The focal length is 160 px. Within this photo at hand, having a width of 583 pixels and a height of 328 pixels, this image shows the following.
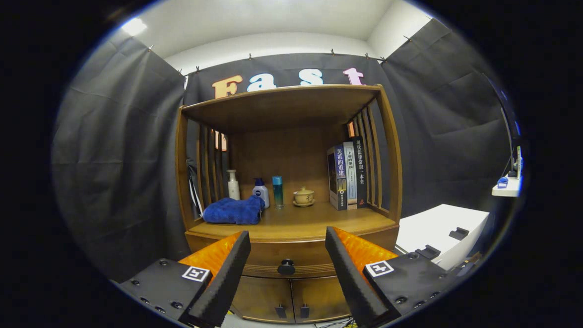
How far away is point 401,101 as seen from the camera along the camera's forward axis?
1122 millimetres

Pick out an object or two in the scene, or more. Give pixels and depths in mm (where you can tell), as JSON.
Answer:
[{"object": "white pump bottle", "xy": [232, 184], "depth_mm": 619}, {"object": "small lidded cup", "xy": [304, 196], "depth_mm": 604}, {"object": "white table", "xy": [443, 231]}, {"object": "blue cloth", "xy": [234, 211], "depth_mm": 429}, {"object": "teal bottle", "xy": [277, 191], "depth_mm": 619}, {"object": "dark round knob", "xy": [286, 267], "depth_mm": 302}]

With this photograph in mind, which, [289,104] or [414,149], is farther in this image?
[414,149]

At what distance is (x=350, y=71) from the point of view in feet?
3.774

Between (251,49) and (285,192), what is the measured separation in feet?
5.507

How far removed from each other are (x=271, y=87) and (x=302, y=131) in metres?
0.755

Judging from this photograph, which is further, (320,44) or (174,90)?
(320,44)

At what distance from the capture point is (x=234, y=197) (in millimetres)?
617

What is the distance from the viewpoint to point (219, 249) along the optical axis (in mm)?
101

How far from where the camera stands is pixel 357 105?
0.461 m

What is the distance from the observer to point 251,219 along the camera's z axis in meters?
0.426

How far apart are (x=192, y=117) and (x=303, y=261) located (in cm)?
59.1

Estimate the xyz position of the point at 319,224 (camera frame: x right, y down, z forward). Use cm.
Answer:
(8.0, 19.4, 41.3)

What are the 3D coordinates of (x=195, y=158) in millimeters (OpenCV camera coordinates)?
(-744, -46, 1084)

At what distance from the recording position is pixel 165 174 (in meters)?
0.863

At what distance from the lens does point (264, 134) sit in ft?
2.364

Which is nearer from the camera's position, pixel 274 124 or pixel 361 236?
pixel 361 236

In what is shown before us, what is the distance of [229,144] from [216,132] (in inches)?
4.39
